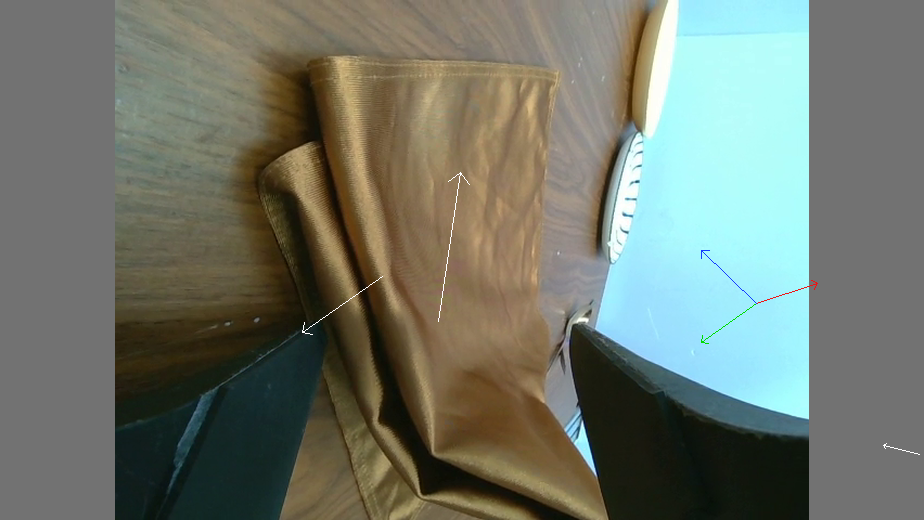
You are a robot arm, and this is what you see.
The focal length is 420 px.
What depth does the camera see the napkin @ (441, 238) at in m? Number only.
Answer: 0.225
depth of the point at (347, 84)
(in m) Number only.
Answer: 0.139
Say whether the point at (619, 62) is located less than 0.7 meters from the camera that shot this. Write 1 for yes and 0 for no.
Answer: 1
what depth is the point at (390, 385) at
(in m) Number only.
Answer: 0.176
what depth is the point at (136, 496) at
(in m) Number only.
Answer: 0.065
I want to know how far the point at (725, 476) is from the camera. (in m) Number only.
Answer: 0.062
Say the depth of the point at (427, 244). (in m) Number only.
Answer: 0.213
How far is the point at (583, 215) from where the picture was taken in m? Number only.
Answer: 0.503
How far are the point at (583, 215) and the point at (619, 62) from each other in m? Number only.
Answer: 0.189
